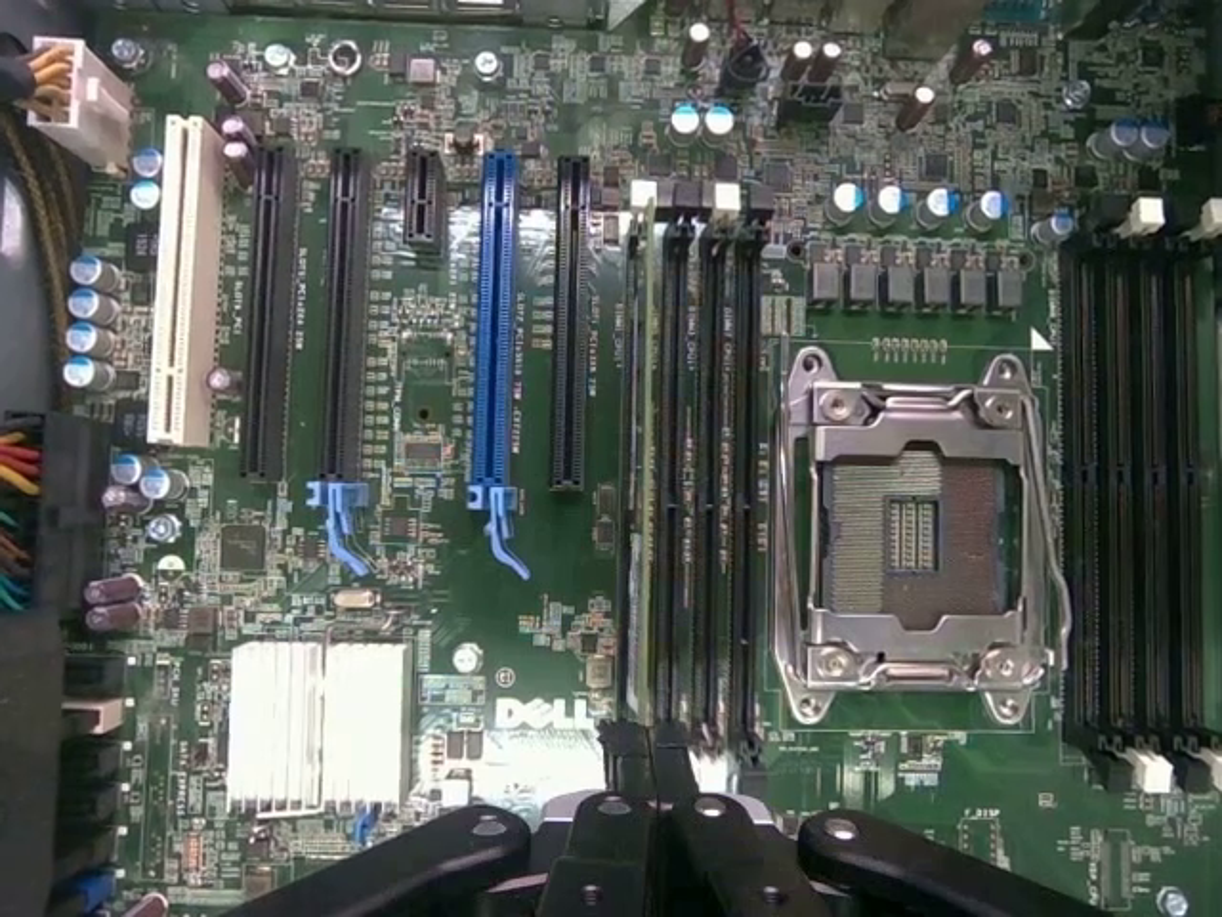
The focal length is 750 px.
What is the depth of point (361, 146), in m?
0.212
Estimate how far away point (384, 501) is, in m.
0.206
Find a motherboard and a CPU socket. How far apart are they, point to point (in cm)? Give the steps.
Motherboard: at (728, 371), depth ≈ 21.0 cm
CPU socket: at (913, 516), depth ≈ 20.8 cm
Gap across the image ≈ 6.5 cm
Depth gap = 21.0 − 20.8 = 0.2 cm
Straight-line distance = √(gap across the image² + depth gap²) = √(6.5² + 0.2²) = 6.5 cm
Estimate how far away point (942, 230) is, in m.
0.216
